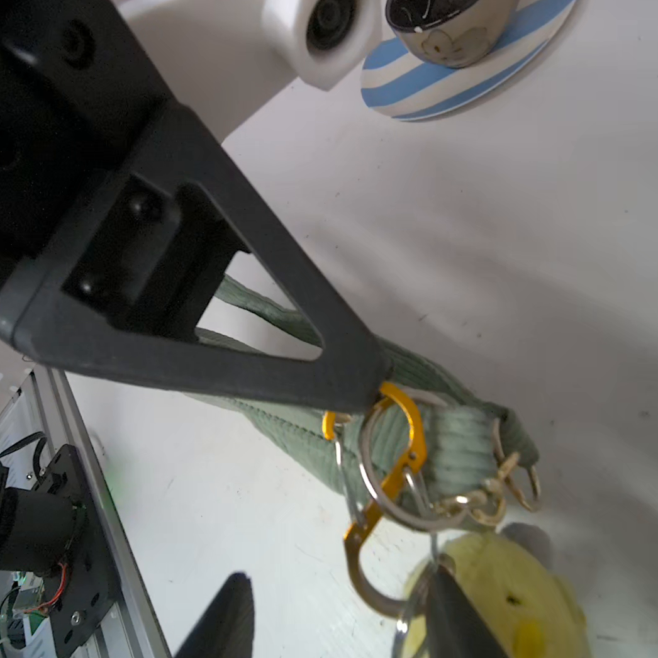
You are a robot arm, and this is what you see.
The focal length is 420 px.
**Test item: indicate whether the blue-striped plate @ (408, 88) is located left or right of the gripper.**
Right

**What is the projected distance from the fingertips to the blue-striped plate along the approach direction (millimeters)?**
Roughly 392 millimeters

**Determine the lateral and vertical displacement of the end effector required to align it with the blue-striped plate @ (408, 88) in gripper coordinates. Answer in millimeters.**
Right: 63 millimeters, up: 118 millimeters

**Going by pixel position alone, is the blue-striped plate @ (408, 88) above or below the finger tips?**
Above

